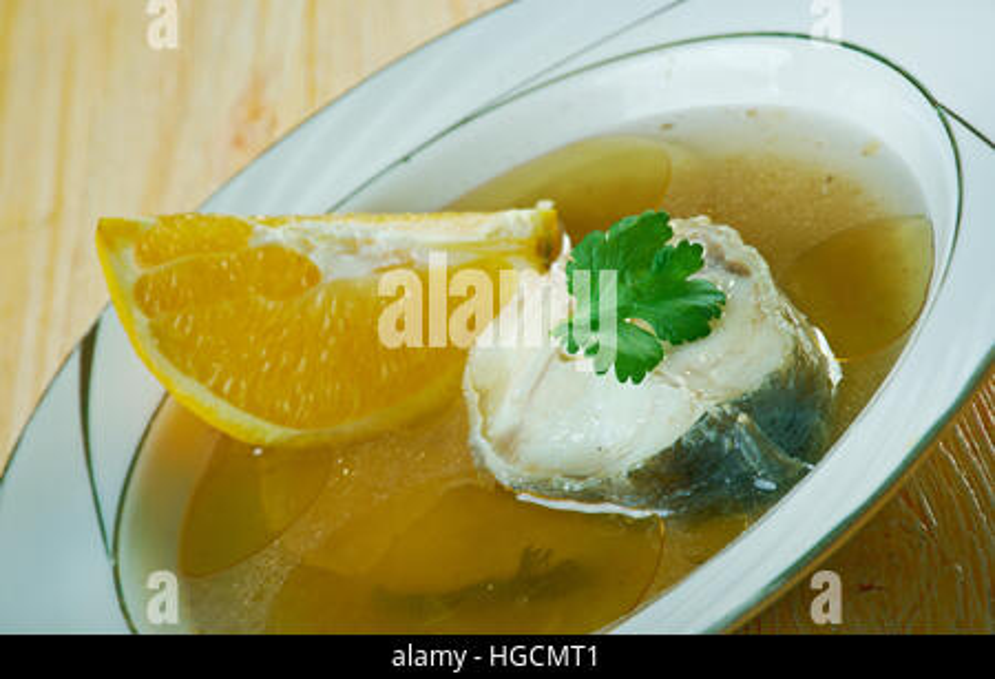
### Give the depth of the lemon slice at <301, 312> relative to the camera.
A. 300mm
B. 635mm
A. 300mm

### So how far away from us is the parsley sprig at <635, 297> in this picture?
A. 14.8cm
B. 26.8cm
B. 26.8cm

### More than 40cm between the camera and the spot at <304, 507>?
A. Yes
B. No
B. No

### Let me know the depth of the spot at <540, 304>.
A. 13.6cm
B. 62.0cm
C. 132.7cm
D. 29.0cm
D. 29.0cm

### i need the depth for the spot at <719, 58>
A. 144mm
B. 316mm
B. 316mm

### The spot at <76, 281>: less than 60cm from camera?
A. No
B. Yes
B. Yes

